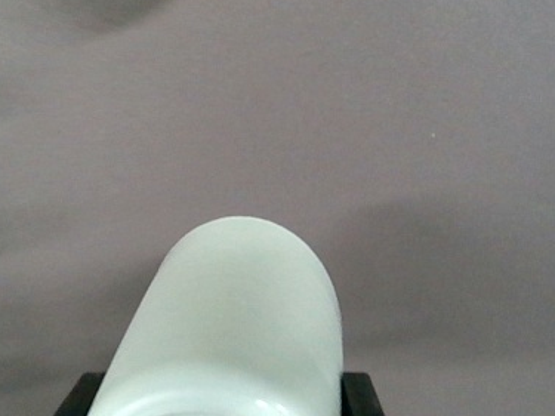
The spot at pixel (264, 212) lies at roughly 28.2 cm from the camera.
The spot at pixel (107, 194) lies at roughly 28.4 cm from the camera.
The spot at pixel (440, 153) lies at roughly 27.2 cm from the camera.
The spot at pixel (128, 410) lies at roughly 11.0 cm from the camera.
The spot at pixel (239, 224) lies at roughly 19.0 cm from the camera.
